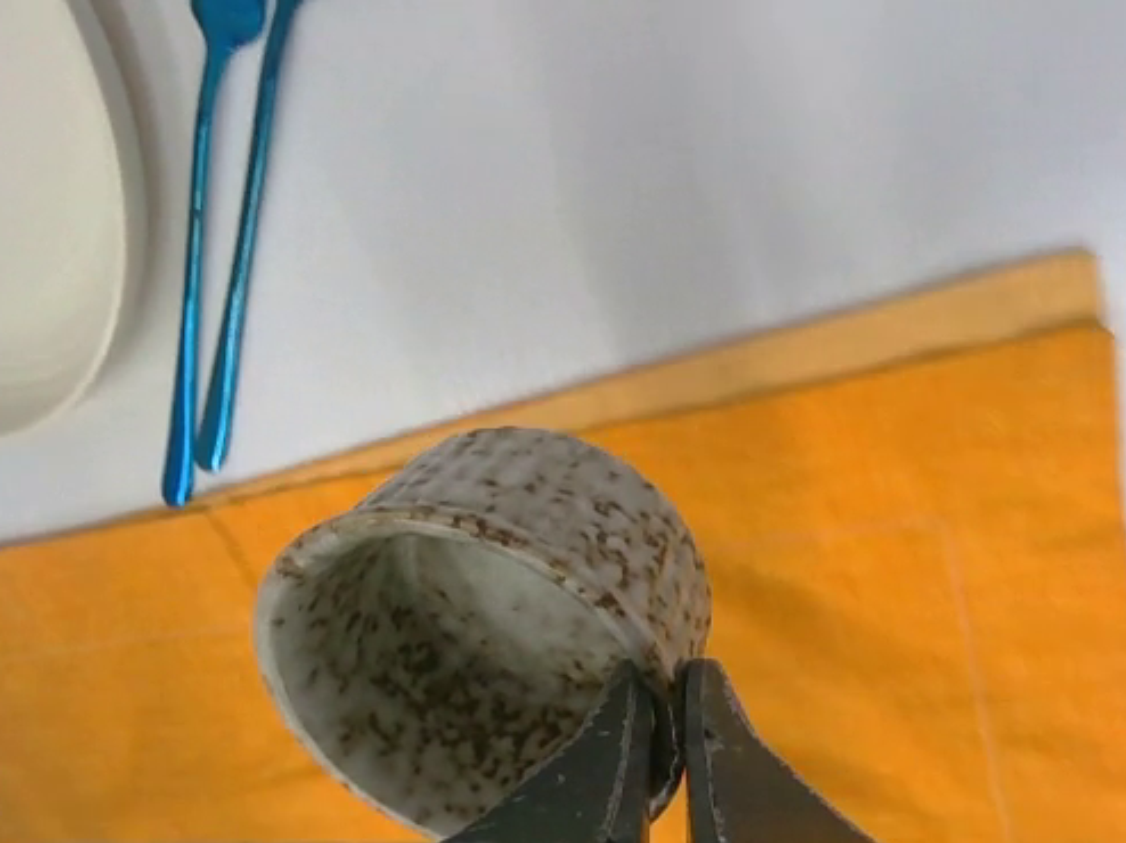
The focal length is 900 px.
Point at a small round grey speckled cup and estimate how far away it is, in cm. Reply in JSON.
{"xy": [445, 627], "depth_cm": 17.4}
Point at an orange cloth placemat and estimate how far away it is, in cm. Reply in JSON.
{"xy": [910, 525], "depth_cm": 25.1}
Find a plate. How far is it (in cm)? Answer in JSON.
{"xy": [53, 169], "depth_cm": 28.3}
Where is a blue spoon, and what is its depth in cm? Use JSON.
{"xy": [210, 445], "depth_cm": 30.8}
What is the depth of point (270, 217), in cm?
26.9
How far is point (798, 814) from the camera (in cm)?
8.6
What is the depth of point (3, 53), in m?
0.27
